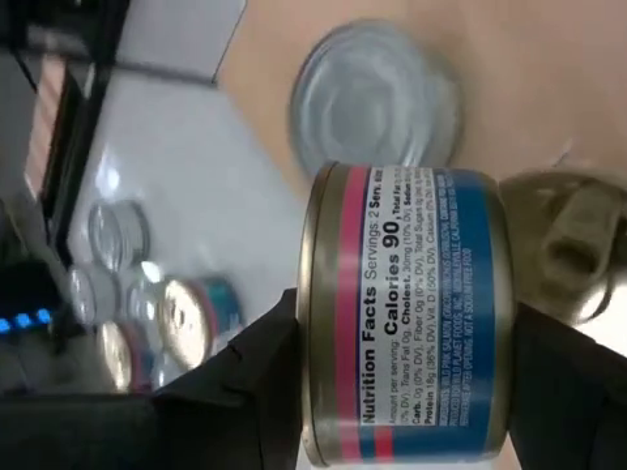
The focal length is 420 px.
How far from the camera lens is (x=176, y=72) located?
44.5 centimetres

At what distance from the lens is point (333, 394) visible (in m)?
0.08

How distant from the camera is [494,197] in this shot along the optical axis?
0.290 ft

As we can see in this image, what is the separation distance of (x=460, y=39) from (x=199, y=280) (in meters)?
0.35

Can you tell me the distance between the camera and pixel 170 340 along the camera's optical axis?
1.412ft

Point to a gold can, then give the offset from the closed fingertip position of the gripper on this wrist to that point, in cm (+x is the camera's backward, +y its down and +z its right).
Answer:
(408,313), offset (3.0, -0.5, -0.4)

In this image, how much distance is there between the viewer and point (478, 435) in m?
0.08

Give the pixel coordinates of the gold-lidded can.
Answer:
(608, 266)

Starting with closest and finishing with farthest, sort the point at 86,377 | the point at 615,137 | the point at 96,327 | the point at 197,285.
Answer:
the point at 615,137, the point at 197,285, the point at 96,327, the point at 86,377

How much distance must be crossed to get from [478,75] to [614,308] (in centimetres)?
11.8

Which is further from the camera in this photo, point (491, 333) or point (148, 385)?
point (148, 385)

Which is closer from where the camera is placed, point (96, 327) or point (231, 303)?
point (231, 303)

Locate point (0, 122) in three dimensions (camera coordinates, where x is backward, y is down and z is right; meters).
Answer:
(-3.659, -0.909, -2.503)

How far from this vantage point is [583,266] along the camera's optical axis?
13.8 cm

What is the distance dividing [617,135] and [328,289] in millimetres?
147

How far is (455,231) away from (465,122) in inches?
5.26

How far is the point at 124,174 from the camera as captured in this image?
1.807 ft

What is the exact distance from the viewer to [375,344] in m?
0.08

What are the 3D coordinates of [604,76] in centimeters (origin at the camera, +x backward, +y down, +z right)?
(-15.8, -6.4, 11.6)
